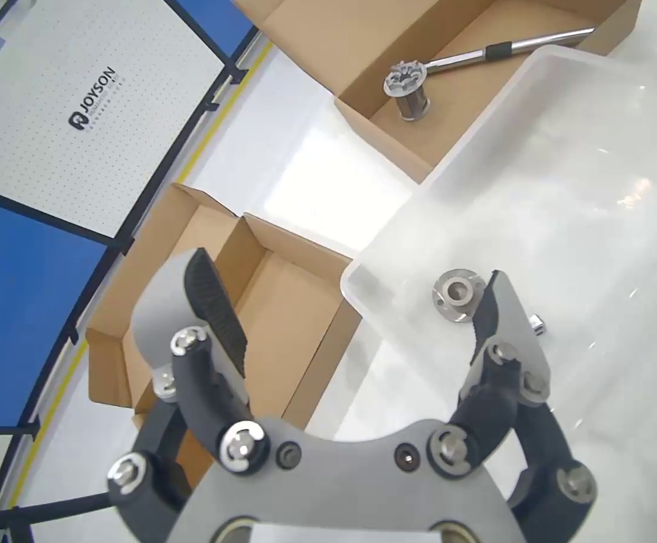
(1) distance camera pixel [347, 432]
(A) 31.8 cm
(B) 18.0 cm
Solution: A
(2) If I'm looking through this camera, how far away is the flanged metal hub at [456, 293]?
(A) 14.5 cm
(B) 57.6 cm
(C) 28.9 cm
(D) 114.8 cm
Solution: C
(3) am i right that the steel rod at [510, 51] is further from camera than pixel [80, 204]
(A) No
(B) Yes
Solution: A
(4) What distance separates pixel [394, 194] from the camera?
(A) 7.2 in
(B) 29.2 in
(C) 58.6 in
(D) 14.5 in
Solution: D
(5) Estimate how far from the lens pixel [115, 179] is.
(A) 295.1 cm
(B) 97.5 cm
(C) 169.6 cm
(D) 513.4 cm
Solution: C
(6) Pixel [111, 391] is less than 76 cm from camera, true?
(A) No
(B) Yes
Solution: B
